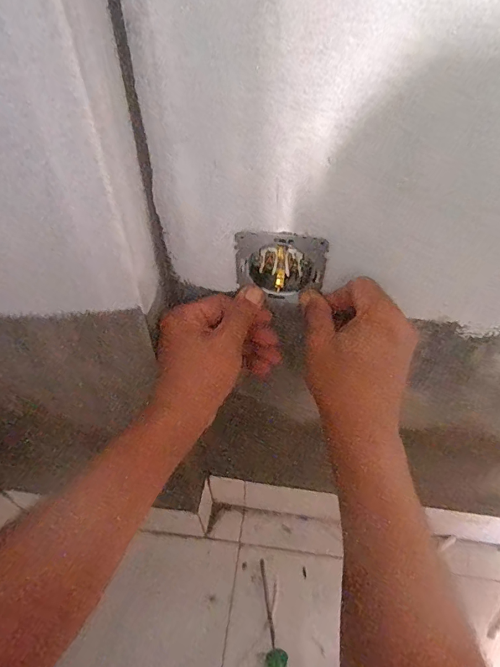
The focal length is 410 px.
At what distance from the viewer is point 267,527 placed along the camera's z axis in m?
0.667

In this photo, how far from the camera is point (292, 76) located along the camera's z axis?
0.762 feet

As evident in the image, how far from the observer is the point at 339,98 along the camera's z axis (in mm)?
236

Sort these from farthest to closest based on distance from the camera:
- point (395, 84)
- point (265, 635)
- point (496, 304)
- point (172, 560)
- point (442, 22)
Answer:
point (172, 560) > point (265, 635) > point (496, 304) > point (395, 84) > point (442, 22)

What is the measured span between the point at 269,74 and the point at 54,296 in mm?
210

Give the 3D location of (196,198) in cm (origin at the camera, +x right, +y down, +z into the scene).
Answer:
(-3.9, -9.8, 30.0)

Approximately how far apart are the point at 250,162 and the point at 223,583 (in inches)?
23.34

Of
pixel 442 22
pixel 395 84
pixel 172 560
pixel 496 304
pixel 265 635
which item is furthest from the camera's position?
pixel 172 560

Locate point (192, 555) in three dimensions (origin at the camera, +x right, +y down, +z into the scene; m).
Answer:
(-0.090, 0.343, 0.638)

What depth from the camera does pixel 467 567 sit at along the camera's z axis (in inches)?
24.18

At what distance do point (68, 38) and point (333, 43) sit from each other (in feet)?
0.435

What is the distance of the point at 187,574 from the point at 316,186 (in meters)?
0.595

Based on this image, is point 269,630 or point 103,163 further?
point 269,630

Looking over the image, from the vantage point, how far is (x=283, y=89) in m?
0.238

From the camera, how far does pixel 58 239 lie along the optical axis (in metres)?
0.265

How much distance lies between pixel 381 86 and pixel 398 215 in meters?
0.085

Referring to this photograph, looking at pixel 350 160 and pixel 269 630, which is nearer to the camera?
pixel 350 160

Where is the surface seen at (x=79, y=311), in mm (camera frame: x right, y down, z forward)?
(-129, -17, 312)

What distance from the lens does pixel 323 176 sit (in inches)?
10.63

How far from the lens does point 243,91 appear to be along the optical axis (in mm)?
241

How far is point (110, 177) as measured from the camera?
0.231 metres

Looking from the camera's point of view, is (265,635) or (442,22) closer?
(442,22)

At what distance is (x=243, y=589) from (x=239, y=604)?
2.0 cm
